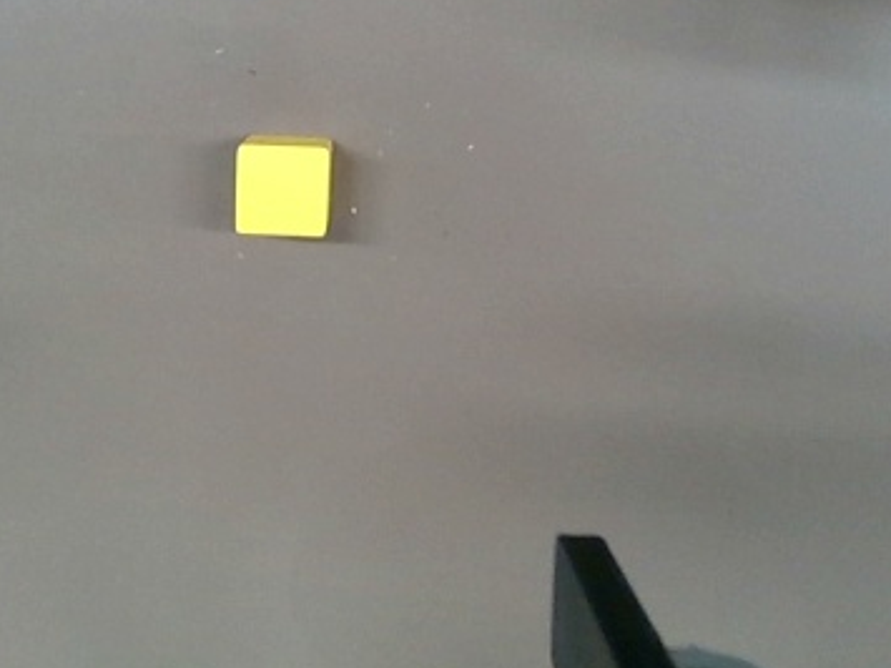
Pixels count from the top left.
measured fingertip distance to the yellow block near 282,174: 36.7 cm
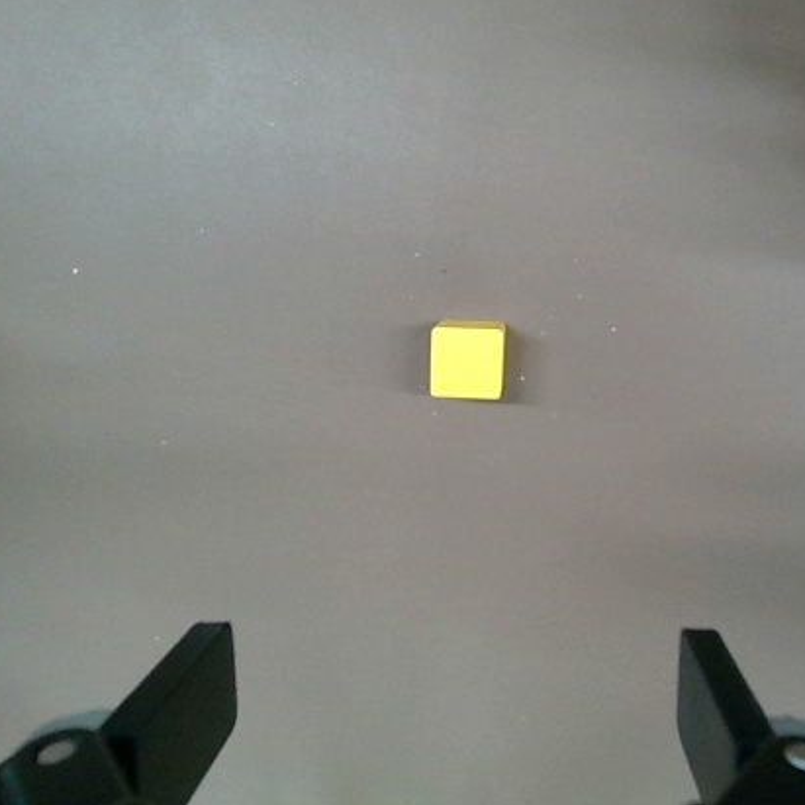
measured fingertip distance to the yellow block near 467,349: 36.8 cm
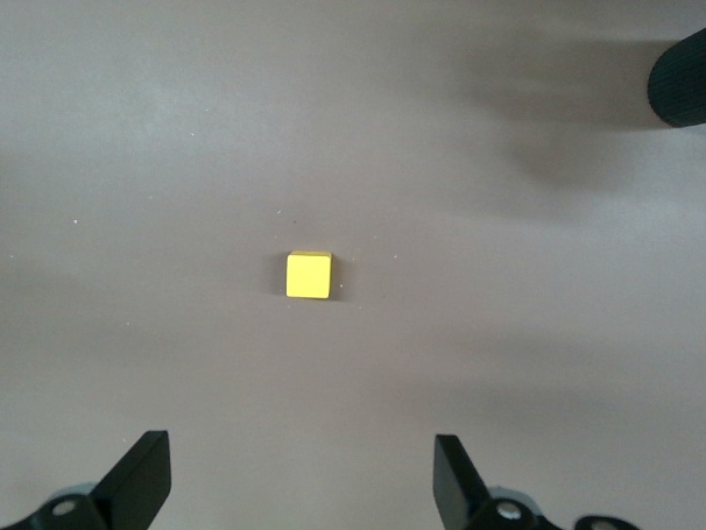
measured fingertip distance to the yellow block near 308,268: 36.8 cm
